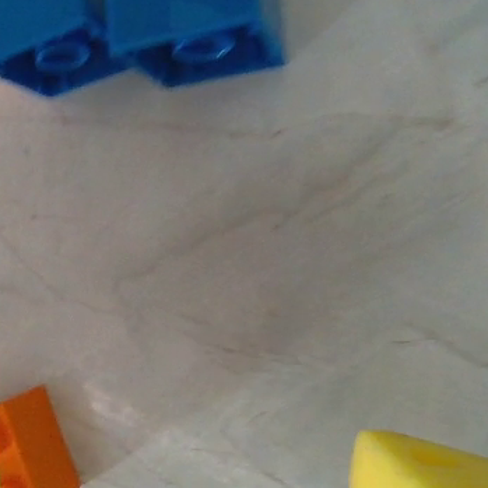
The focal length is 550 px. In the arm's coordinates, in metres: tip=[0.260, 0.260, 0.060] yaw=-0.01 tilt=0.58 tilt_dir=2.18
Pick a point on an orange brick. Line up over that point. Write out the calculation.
Orange brick: at (37, 470)
Spot straight below the gripper: (239, 394)
Error right in the image: about -0.052 m
Error up in the image: about -0.021 m
Image right, in the arm's axes = (cos(yaw), sin(yaw)) = (cos(-0.01), sin(-0.01)) = (1.000, -0.010)
Image up, in the arm's axes = (-sin(yaw), cos(yaw)) = (0.010, 1.000)
Move = error right * image right + error up * image up = -0.052 * (1.000, -0.010) + (-0.021) * (0.010, 1.000) = (-0.052, -0.020) m
Target = tip + move = (0.260, 0.260) + (-0.052, -0.020) = (0.208, 0.240) m
Distance to move = sqrt((-0.052)^2 + (-0.020)^2) = 0.056 m
Lined up before moving (within 0.02 m)? 0.056 >= 0.02, so no
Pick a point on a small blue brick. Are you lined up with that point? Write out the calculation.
Small blue brick: at (34, 14)
Spot straight below the gripper: (239, 394)
Error right in the image: about -0.037 m
Error up in the image: about 0.089 m
Image right, in the arm's axes = (cos(yaw), sin(yaw)) = (cos(-0.01), sin(-0.01)) = (1.000, -0.010)
Image up, in the arm's axes = (-sin(yaw), cos(yaw)) = (0.010, 1.000)
Move = error right * image right + error up * image up = -0.037 * (1.000, -0.010) + 0.089 * (0.010, 1.000) = (-0.036, 0.089) m
Target = tip + move = (0.260, 0.260) + (-0.036, 0.089) = (0.224, 0.349) m
Distance to move = sqrt((-0.036)^2 + 0.089^2) = 0.096 m
Lined up (within 0.02 m)? 0.096 >= 0.02, so no
